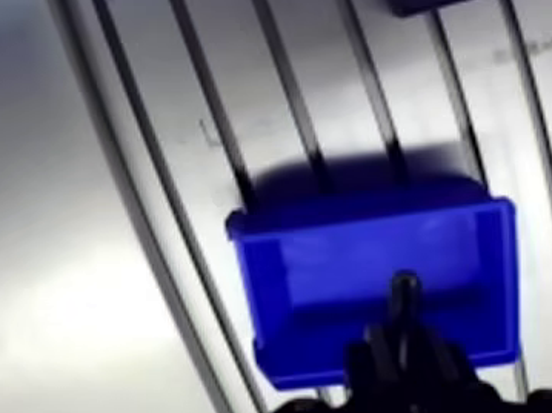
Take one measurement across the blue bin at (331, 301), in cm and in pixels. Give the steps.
True size ≈ 16.8 cm
Edge pixels: (250, 301), (517, 265)
Size in pixels = √((517 − 250)² + (301 − 265)²) = 269 px
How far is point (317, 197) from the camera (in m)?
0.381
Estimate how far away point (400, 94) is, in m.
0.356
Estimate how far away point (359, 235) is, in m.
0.392
